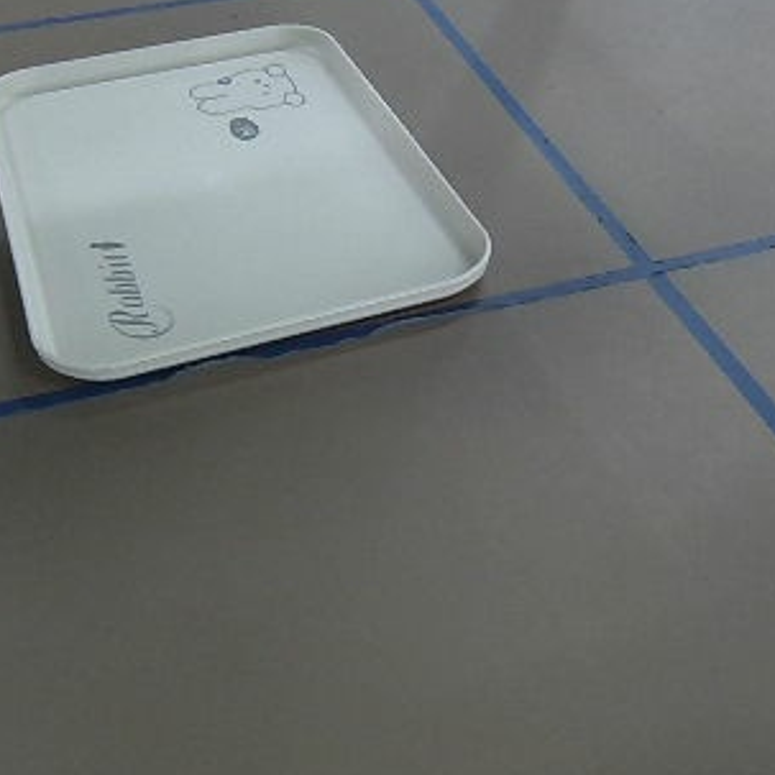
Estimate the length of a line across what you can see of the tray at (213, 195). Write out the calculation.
Actual span: about 22.4 cm
Opposite edges: (8, 238), (417, 146)
Apparent span = sqrt((417 - 8)^2 + (238 - 146)^2) = 419 px
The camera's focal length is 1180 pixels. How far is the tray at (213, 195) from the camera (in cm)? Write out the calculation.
Distance from the camera = focal length * actual span / apparent span = 1180 * 22.4 / 419 = 63.1 cm
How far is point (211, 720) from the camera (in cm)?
39.1
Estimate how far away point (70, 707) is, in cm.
39.5
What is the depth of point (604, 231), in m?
0.608
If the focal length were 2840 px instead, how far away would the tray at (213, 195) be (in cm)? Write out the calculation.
Distance from the camera = focal length * actual span / apparent span = 2840 * 22.4 / 419 = 151.8 cm
